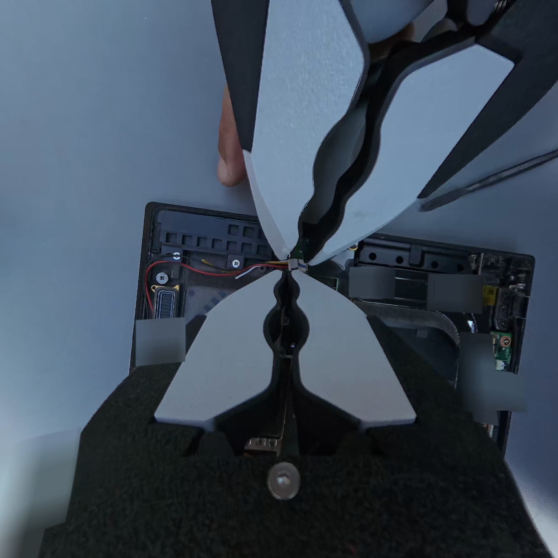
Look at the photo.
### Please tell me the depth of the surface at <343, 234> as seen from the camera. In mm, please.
approximately 111 mm

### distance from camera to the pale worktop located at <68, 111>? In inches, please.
approximately 5.9 in

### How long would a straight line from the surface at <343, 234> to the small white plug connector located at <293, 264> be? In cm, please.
approximately 3.2 cm

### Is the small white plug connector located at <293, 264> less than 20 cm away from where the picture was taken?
yes

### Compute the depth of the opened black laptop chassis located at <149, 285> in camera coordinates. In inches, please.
approximately 5.7 in

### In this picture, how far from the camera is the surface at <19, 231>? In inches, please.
approximately 5.8 in

